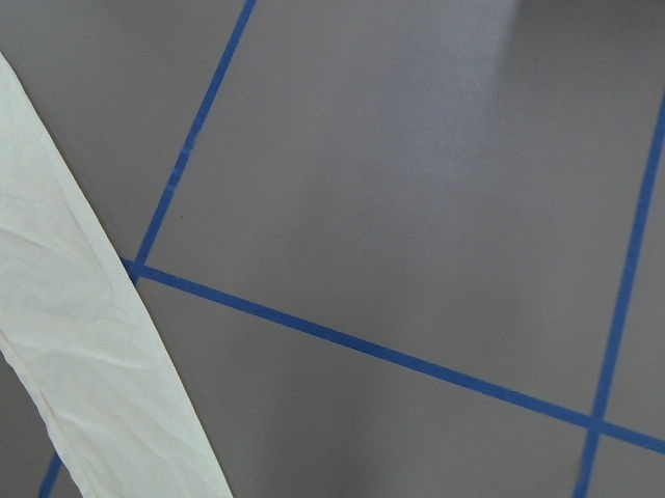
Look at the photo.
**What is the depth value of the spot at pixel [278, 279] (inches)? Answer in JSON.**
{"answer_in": 16.4}

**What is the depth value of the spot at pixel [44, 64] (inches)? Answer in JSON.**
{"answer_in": 18.7}

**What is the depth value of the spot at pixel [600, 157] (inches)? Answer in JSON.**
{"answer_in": 16.6}

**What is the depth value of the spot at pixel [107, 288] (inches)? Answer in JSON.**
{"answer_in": 16.6}

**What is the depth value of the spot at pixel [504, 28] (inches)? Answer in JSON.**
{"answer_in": 17.8}

